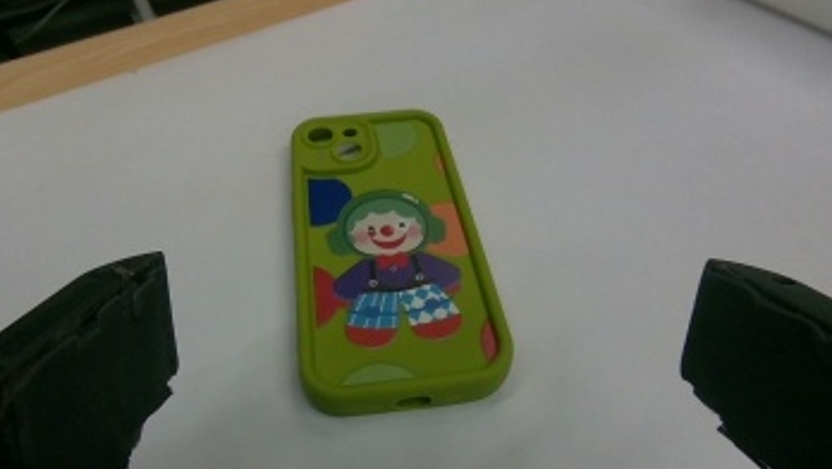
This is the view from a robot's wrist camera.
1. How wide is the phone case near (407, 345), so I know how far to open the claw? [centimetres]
Best guess: 7.3 cm.
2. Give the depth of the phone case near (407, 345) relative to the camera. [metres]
Depth: 0.184 m.
